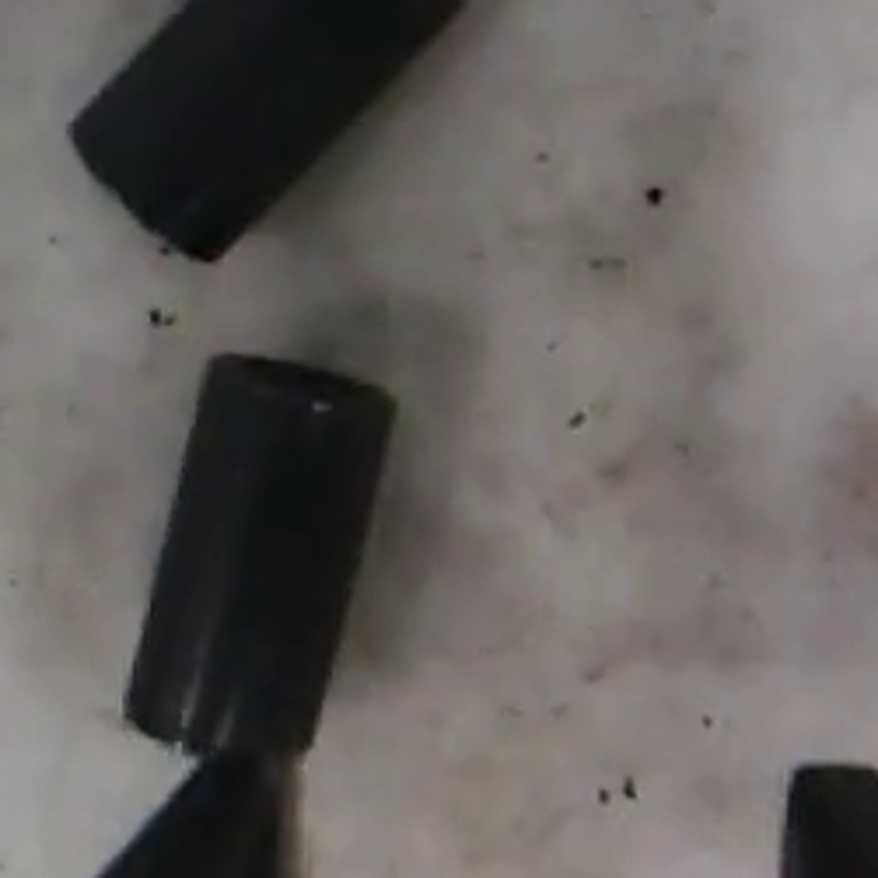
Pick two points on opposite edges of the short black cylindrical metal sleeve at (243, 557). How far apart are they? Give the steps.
Physical size ~ 1.7 cm
Edge pixels: (164, 538), (351, 584)
Size in pixels = sqrt((351 - 164)**2 + (584 - 538)**2) = 193 px
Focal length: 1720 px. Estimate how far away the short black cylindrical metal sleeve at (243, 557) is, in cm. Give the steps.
Depth = focal length * physical size / size in pixels = 1720 * 1.7 / 193 = 15.2 cm
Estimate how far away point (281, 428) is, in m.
0.15
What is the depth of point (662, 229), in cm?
15.8
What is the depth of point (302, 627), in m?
0.15
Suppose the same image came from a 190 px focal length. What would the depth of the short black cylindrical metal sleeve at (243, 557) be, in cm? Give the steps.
Depth = focal length * physical size / size in pixels = 190 * 1.7 / 193 = 1.7 cm
